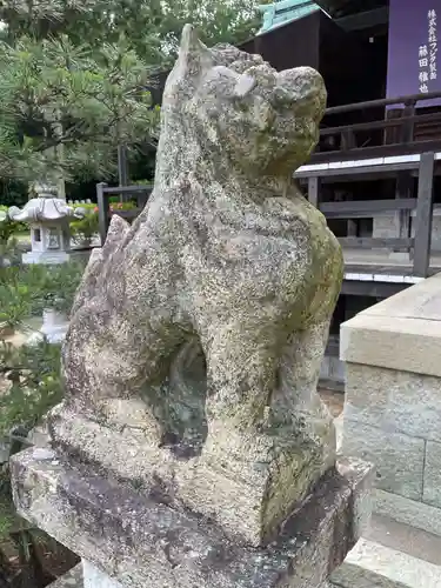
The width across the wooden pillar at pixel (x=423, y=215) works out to 0.10 m.
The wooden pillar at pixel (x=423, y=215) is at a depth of 4.79 m.
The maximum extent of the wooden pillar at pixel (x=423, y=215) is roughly 0.81 m.
